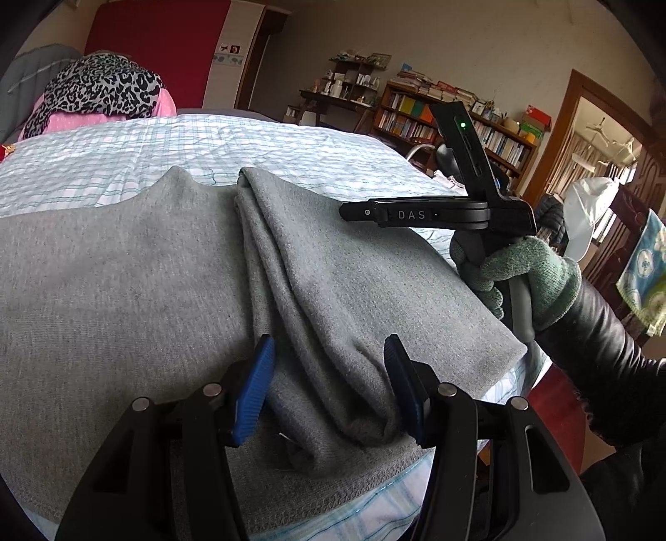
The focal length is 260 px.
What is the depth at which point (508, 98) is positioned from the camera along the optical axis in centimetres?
138.5

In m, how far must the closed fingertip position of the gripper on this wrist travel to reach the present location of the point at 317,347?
0.018

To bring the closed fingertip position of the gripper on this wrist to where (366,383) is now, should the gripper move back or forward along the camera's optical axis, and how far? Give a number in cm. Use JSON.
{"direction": "back", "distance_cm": 3.4}

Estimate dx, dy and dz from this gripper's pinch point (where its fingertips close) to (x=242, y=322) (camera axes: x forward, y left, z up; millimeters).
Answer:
(4, 48, 8)

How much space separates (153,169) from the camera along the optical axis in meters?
0.298

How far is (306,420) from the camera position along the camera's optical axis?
3.60 inches

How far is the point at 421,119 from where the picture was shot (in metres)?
2.066

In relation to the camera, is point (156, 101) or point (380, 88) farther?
point (380, 88)

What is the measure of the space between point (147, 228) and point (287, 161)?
358 mm

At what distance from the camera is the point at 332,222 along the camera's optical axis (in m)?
0.213

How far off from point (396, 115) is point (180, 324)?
111.96 inches

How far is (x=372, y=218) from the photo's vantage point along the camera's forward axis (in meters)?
0.214

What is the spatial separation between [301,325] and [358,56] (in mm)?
3608

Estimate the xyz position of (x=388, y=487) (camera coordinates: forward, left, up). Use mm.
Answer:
(95, -30, -109)

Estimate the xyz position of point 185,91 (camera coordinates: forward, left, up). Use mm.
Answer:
(2236, 1827, 2313)

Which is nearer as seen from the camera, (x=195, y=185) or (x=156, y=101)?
(x=195, y=185)

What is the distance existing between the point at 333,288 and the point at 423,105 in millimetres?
2680

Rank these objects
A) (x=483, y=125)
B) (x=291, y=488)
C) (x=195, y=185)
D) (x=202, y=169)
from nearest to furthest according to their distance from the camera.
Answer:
(x=291, y=488), (x=195, y=185), (x=202, y=169), (x=483, y=125)

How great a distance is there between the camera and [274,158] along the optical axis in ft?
1.522

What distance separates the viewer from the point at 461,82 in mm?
1645

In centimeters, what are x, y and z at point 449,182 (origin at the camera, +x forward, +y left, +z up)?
(97.4, -51.8, 39.8)

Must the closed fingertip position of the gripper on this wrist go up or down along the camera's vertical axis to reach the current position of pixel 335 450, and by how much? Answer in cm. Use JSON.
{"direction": "down", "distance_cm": 3.4}

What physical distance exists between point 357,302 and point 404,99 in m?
2.827

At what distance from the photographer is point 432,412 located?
0.069 meters

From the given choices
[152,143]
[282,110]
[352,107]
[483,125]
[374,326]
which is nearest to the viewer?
[374,326]

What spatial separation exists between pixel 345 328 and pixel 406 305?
0.055 metres
